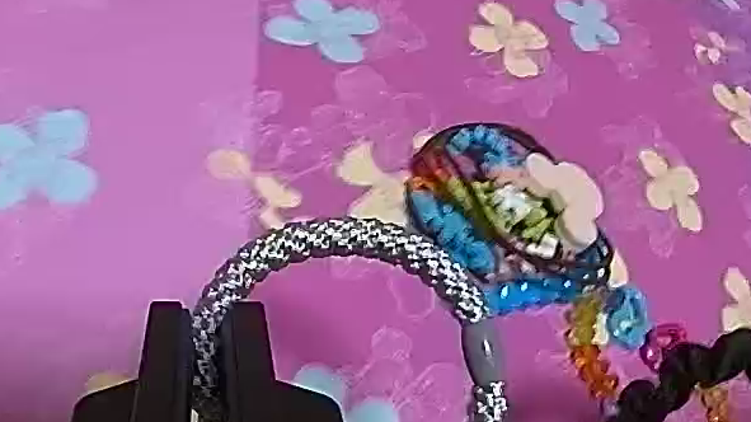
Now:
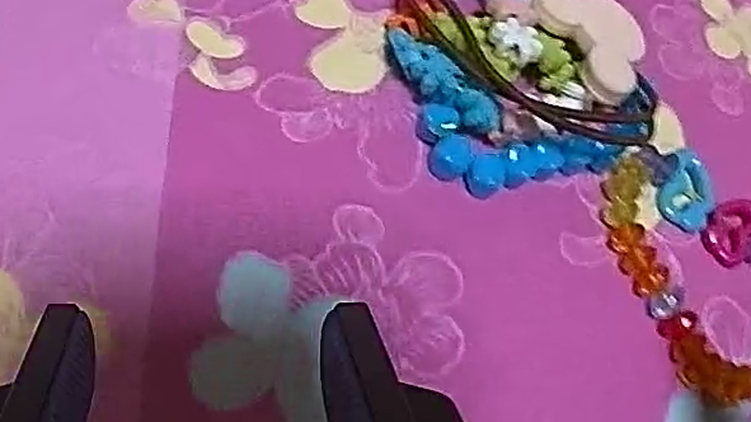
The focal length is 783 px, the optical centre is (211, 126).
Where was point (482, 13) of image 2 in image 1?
[482, 178]
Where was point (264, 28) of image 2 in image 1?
[314, 184]
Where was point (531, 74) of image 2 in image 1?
[519, 228]
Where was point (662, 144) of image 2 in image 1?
[613, 282]
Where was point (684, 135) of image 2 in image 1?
[628, 274]
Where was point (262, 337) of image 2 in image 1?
out of view
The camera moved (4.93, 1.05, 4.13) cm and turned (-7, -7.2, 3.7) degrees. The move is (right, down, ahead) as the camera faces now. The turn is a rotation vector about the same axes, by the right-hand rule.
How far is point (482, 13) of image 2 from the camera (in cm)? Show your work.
In image 1: (482, 178)
Lens distortion: too large to triangulate
Estimated depth ≈ 18.6 cm
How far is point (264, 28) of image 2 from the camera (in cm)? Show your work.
In image 1: (314, 184)
Lens distortion: small
With the camera's turn undone = (314, 184) rotated by (7, 7.2, -3.7) degrees = (417, 78)
Parallax in x = 417 − 264 = 153 px
Pixels from centre = 417 − 211 = 206 px
Depth = (focal length × move right − pixels from centre × move ahead) ÷ parallax = (783 × 4.93 − 206 × 4.13) ÷ 153 = (3860.19 − 850.78) ÷ 153 = 3009.41 ÷ 153 = 19.7 cm
